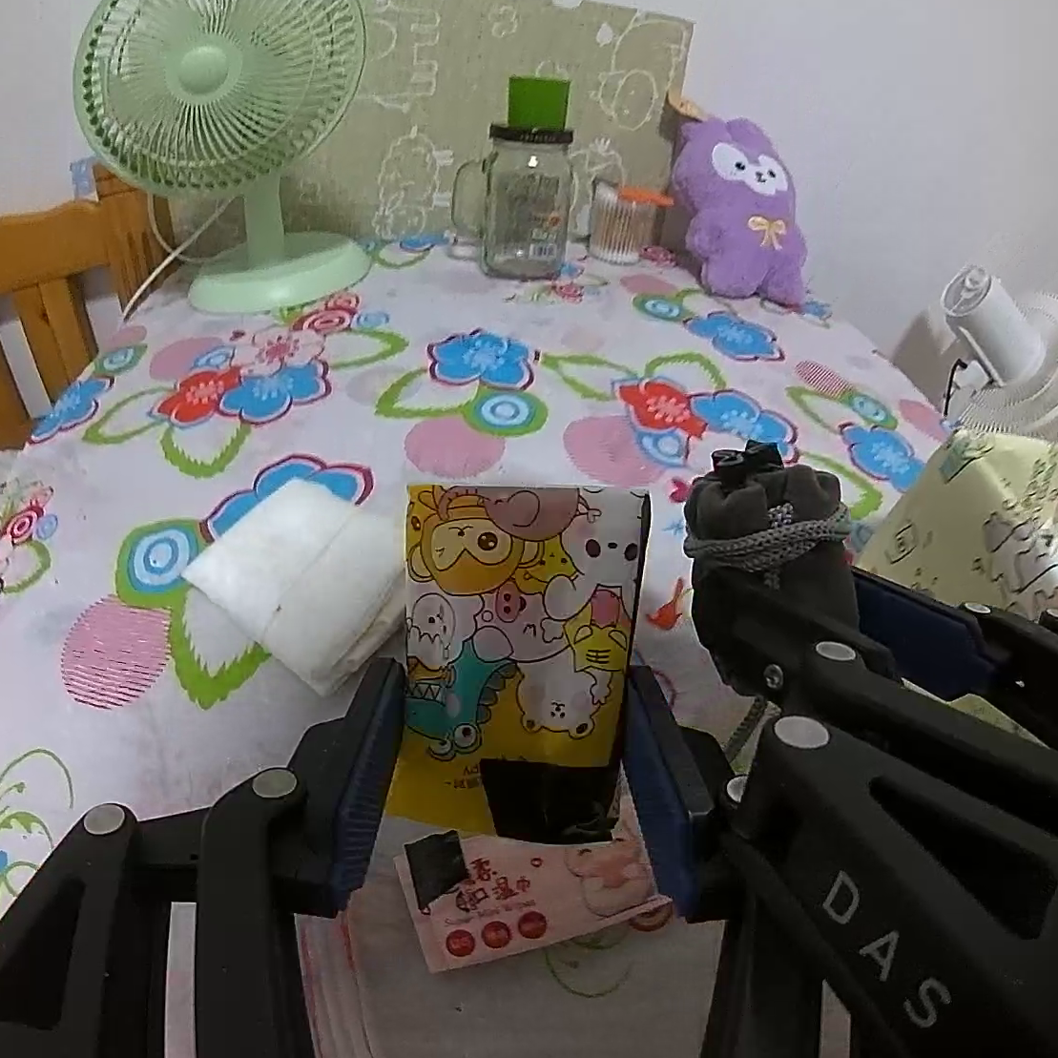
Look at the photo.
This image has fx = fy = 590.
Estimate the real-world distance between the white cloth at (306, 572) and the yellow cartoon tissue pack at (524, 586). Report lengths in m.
Best guess: 0.129 meters.
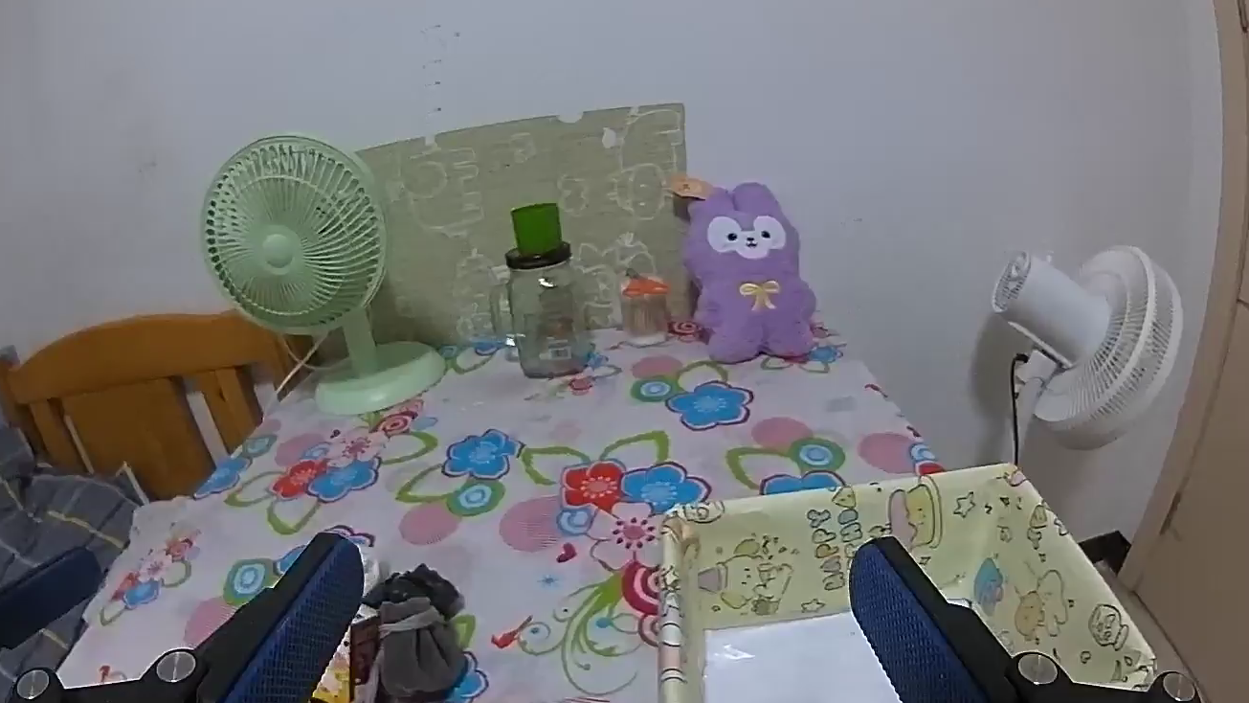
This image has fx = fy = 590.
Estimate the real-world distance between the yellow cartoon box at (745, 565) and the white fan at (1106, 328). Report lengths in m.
Best guess: 0.650 meters.
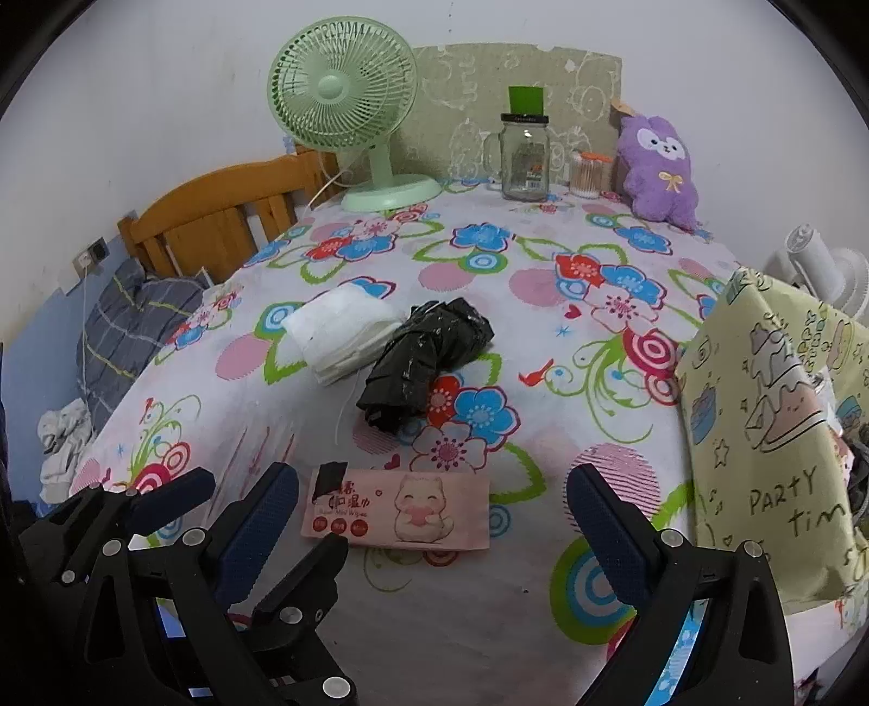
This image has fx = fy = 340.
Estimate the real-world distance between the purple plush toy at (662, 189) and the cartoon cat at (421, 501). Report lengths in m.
Best guess: 0.534 meters.
